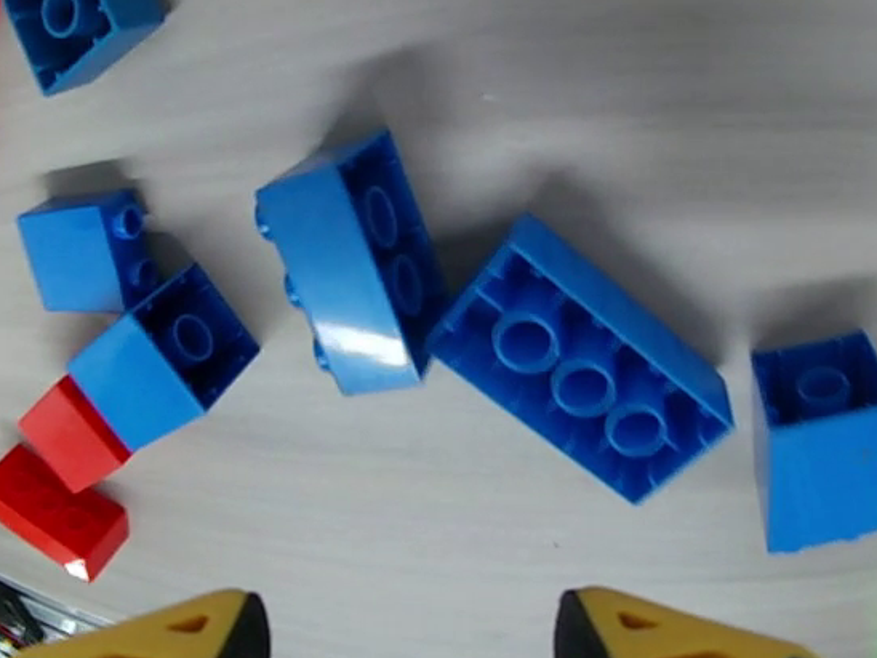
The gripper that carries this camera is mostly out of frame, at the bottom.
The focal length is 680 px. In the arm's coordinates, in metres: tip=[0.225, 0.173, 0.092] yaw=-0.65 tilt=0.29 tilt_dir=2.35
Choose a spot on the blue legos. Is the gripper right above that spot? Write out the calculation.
Blue legos: at (581, 357)
Spot straight below the gripper: (511, 404)
Error right in the picture ≈ 0.014 m
Error up in the picture ≈ 0.014 m
Picture right, in the arm's axes = (cos(yaw), sin(yaw)) = (cos(-0.65), sin(-0.65)) = (0.796, -0.605)
Picture up, in the arm's axes = (-sin(yaw), cos(yaw)) = (0.605, 0.796)
Move = error right · picture right + error up · picture up = 0.014 · (0.796, -0.605) + 0.014 · (0.605, 0.796) = (0.020, 0.003) m
Target = tip + move = (0.225, 0.173) + (0.020, 0.003) = (0.245, 0.176) m
Length of the move = √(0.020² + 0.003²) = 0.02022 m
Lined up (within 0.02 m)? 0.02022 ≥ 0.02, so no
